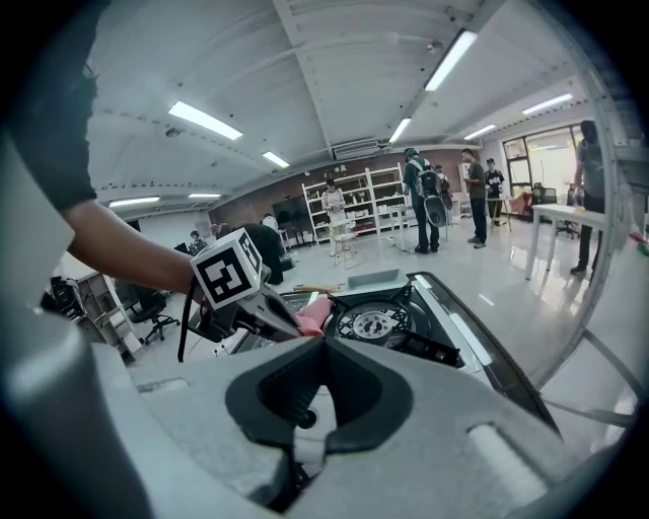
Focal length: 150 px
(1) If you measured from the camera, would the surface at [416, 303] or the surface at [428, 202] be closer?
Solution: The surface at [416, 303] is in front.
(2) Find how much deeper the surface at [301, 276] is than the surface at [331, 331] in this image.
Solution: Just about 2.46 metres.
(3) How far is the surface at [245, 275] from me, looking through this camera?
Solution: The depth is 0.16 metres.
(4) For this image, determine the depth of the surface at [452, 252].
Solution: Estimated at 1.98 metres.
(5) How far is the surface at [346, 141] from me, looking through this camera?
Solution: Maybe 3.47 metres.
